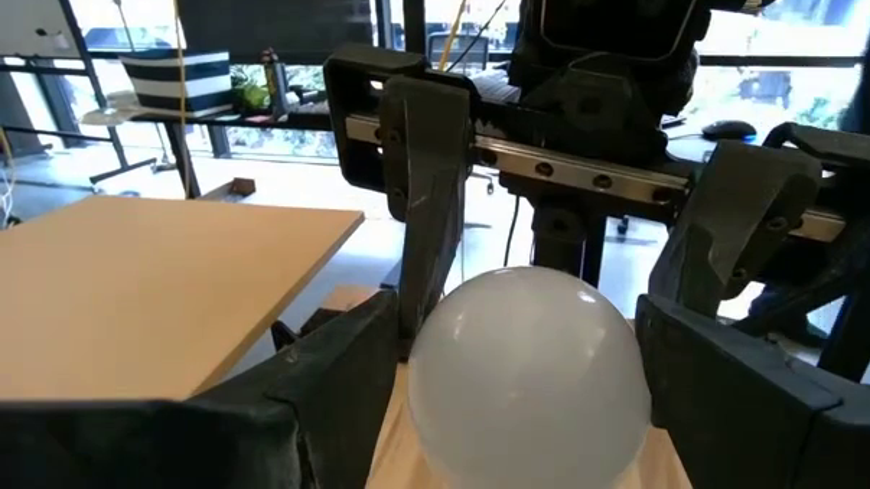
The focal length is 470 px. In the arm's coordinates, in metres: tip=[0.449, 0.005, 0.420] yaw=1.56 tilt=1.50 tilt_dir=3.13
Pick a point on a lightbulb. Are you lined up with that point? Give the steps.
Lightbulb: at (530, 395)
Where the gripper would land if lowered vertically: (508, 314)
Offset right in the picture ≈ 0.003 m
Offset up in the picture ≈ -0.015 m
Picture right, in the arm's axes = (cos(yaw), sin(yaw)) = (cos(1.56), sin(1.56)) = (0.011, 1.000)
Picture up, in the arm's axes = (-sin(yaw), cos(yaw)) = (-1.000, 0.011)
Move = offset right × picture right + offset up × picture up = 0.003 × (0.011, 1.000) + (-0.015) × (-1.000, 0.011) = (0.015, 0.003) m
New position = tip + move = (0.449, 0.005) + (0.015, 0.003) = (0.464, 0.008) m
Length of the move = √(0.015² + 0.003²) = 0.015 m
Lined up (within 0.02 m)? 0.015 < 0.02, so yes
